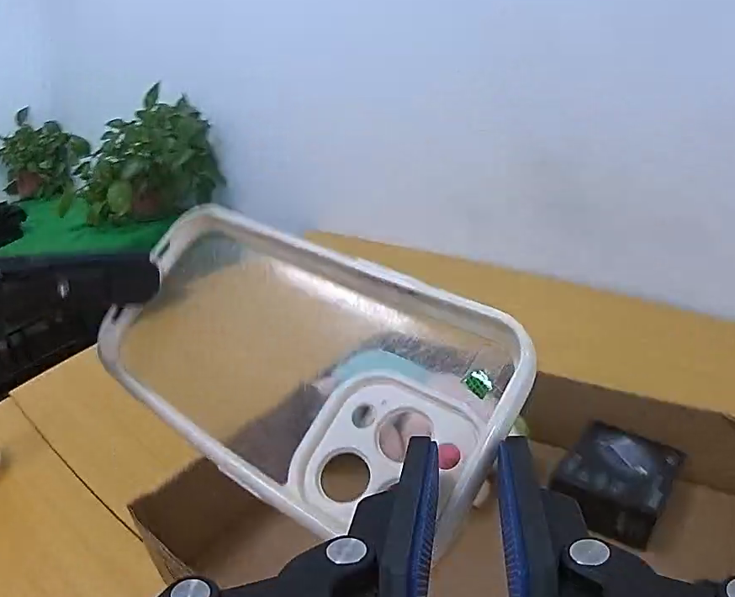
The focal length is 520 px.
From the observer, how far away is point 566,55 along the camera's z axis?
0.752 m

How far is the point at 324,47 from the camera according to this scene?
102.1 cm

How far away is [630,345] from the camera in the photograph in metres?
0.681

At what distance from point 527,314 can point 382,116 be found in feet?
1.648

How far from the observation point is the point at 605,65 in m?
0.720

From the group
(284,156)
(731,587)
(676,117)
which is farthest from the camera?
(284,156)

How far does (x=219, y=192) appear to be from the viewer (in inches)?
53.84

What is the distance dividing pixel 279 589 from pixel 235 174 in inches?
52.75

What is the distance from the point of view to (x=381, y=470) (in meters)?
0.128

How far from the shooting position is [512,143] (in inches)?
34.11

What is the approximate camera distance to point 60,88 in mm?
1813

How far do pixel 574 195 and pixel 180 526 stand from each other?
0.781 metres

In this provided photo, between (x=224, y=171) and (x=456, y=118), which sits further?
(x=224, y=171)

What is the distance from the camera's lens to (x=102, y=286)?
158 mm

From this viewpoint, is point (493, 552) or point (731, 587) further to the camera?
point (493, 552)

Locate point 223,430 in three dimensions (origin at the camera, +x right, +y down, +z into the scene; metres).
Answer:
(-0.043, 0.037, 0.144)

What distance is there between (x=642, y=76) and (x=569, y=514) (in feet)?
2.726

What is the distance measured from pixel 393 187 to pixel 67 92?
5.406ft

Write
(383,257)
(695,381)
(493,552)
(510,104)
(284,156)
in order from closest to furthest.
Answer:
(493,552) → (695,381) → (510,104) → (383,257) → (284,156)

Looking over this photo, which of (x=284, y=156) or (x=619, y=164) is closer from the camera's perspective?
(x=619, y=164)

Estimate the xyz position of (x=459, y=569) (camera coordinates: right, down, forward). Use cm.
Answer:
(6.5, 21.4, 36.3)

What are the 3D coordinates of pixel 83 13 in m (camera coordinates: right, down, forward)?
(-1.159, -1.081, 1.564)

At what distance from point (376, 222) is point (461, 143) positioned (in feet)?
0.876
